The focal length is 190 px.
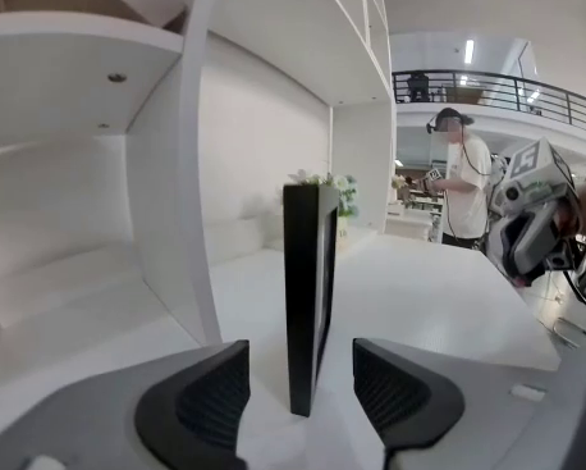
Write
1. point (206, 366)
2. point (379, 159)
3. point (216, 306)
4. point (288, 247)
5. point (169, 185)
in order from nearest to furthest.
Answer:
point (206, 366) → point (288, 247) → point (169, 185) → point (216, 306) → point (379, 159)

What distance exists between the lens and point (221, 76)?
36.2cm

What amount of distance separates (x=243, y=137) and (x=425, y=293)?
1.685 ft

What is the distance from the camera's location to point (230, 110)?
0.404 metres

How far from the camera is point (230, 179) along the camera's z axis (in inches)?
17.30

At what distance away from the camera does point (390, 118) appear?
0.613m

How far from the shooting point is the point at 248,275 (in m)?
0.349

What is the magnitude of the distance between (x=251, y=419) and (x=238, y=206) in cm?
42.8

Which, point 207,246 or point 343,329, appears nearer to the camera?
point 343,329

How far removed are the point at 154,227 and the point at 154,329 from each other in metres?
0.111

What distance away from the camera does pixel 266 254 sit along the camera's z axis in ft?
1.543

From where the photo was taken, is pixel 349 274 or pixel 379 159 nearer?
pixel 349 274

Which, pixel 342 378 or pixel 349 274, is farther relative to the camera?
pixel 349 274

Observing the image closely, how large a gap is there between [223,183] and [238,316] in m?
0.307

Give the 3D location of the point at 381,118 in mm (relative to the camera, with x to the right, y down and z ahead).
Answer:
(327, -445, 632)

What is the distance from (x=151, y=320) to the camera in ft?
0.613

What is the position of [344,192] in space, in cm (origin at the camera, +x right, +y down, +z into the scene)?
(10.7, -8.9, 39.1)

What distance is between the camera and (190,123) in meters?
0.111

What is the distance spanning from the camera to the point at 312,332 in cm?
9.4

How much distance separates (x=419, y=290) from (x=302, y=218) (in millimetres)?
319

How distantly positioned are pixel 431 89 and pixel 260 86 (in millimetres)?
5443

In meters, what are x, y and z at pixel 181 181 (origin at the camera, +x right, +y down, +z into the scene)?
(-0.073, -0.035, 0.116)

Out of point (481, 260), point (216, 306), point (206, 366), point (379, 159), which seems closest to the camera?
point (206, 366)
